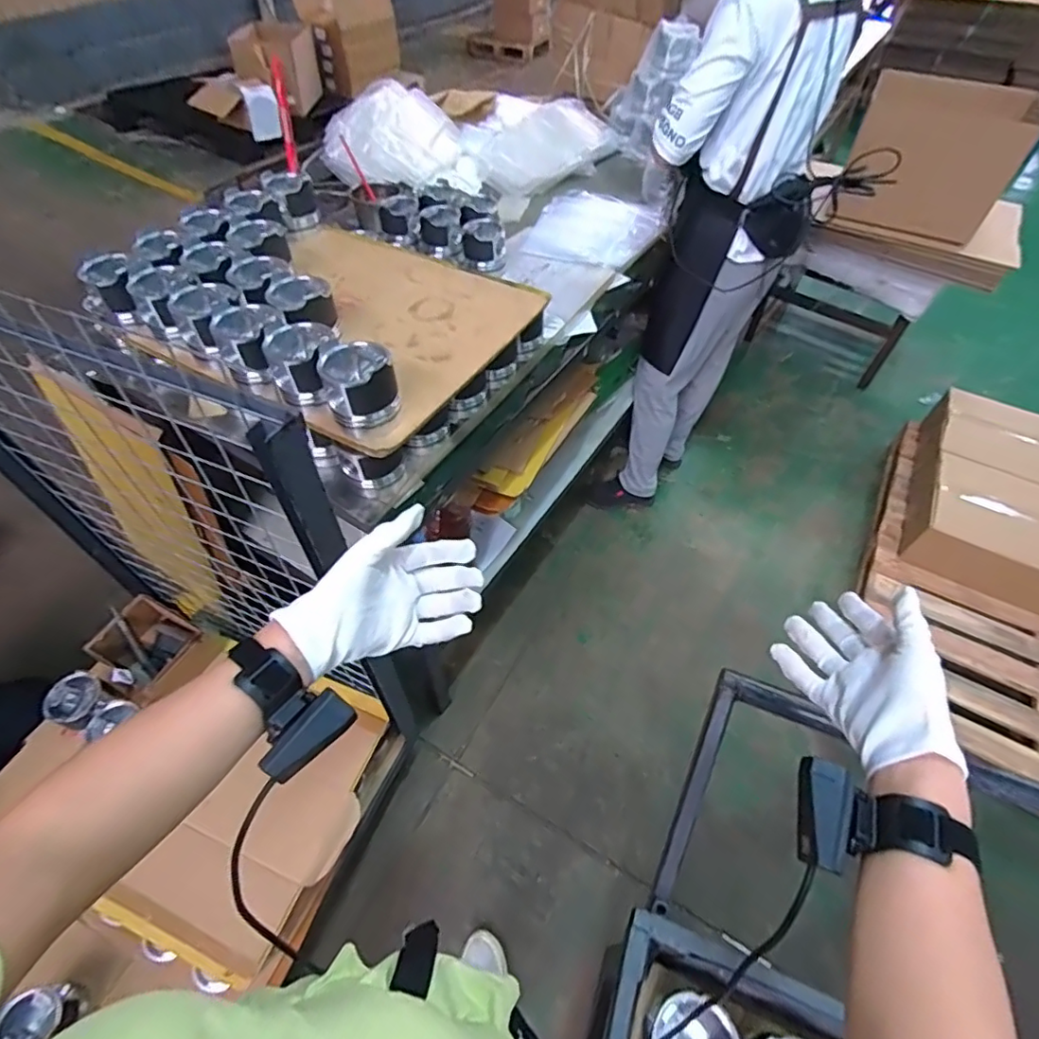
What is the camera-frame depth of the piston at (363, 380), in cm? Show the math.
Edge pixels: (358, 341), (358, 429)
Real span parallel to the image plane ≈ 12.6 cm
Span in the image = 429 − 341 = 88 px
Focal length ≈ 550 px
Depth = focal length × real span ÷ span in the image = 550 × 12.6 ÷ 88 = 78.8 cm
